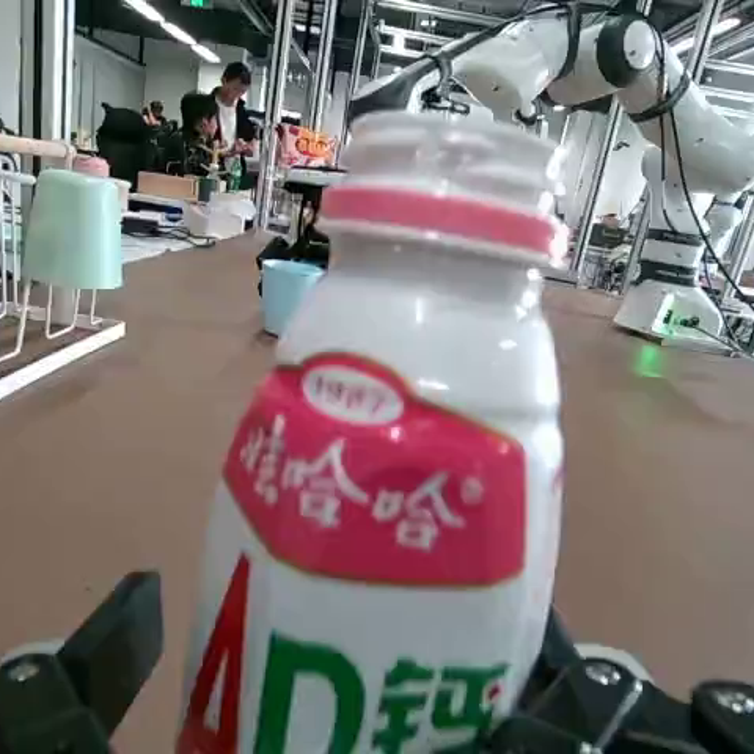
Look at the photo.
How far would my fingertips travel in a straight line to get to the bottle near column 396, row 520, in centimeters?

8.7 cm

